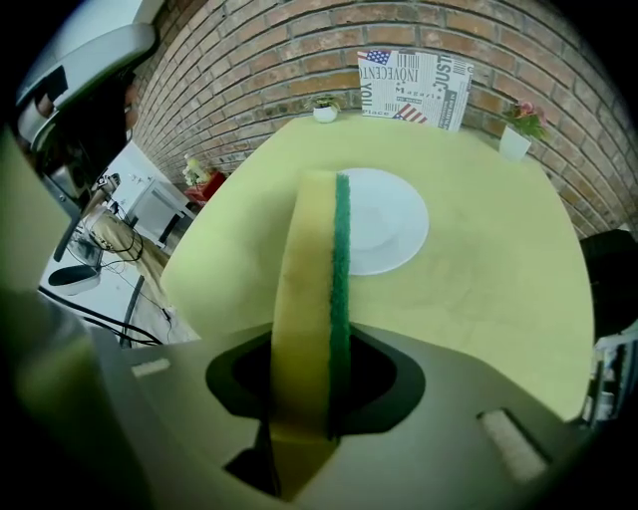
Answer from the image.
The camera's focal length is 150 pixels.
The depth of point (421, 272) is 12.9 centimeters.
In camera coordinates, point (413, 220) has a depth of 14.6 centimeters.
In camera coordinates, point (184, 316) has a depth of 16.1 centimeters.
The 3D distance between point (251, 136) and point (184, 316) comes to 71.4 centimeters.
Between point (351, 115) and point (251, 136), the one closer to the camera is point (351, 115).
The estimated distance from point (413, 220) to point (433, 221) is 3.1 centimeters.
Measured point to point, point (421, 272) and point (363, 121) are 39.3 centimeters apart.
